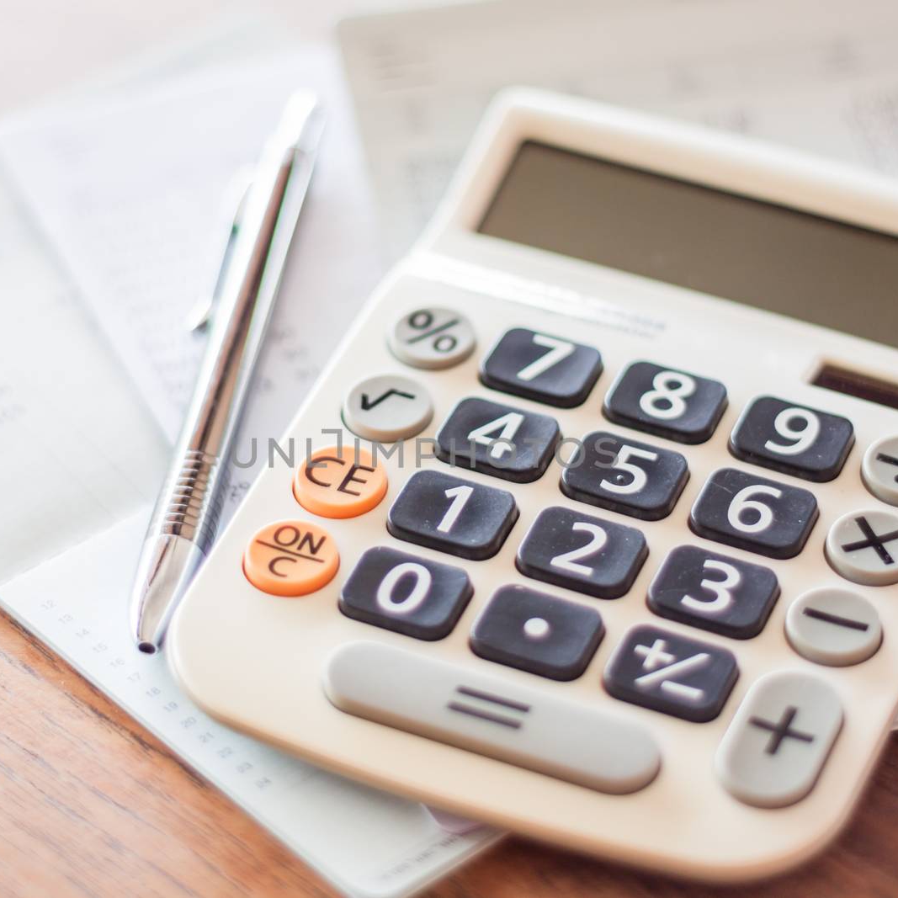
Operator: Could you check which is nearer to the camera, the number 6 key or the pen clip?
Robot: The number 6 key
Operator: What length does the number 6 key have?
Robot: 1.8 centimetres
